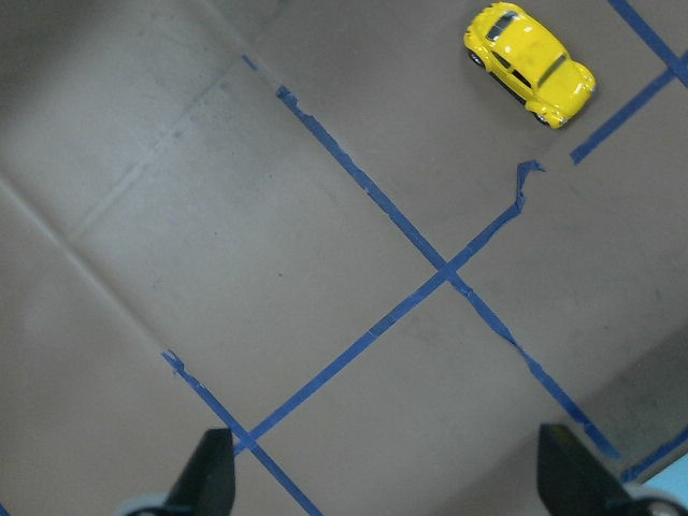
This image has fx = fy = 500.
Aiming the tool tip at the car at (507, 42) without moving forward requires 10.7 centimeters to the right and 19.8 centimeters up.
Seen from the camera, the car at (507, 42) lies at a depth of 36.7 centimeters.
